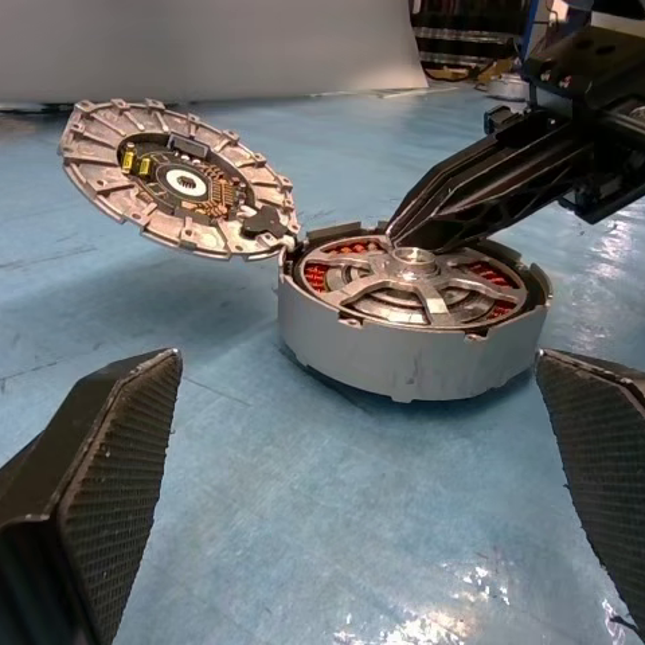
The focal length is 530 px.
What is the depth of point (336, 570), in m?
0.117
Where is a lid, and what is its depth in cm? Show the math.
Position in the image: (157, 168)
Edge pixels: (64, 130), (297, 230)
Apparent size = √((297 - 64)² + (230 - 130)²) = 254 px
True size ≈ 8.9 cm
Depth = focal length · true size / apparent size = 530 · 8.9 / 254 = 18.6 cm
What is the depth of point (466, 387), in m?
0.159
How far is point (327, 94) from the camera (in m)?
0.878
